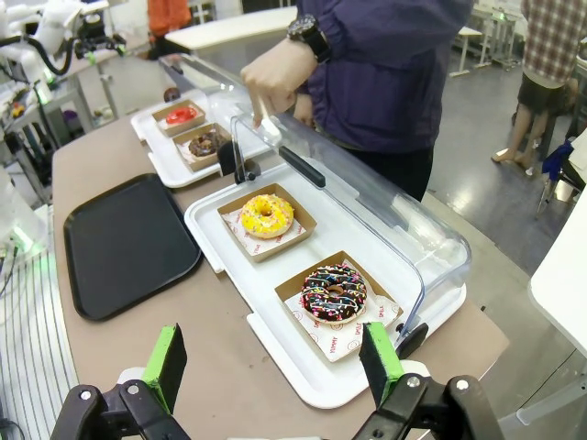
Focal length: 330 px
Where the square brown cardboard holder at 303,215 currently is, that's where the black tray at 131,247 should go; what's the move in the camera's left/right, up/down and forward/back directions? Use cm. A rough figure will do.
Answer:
33 centimetres to the right, 6 centimetres up and 0 centimetres back
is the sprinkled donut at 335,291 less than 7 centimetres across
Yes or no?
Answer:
No
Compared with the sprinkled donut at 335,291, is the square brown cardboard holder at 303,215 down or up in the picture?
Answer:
Up
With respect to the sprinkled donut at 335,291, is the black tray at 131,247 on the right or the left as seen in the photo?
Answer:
Left
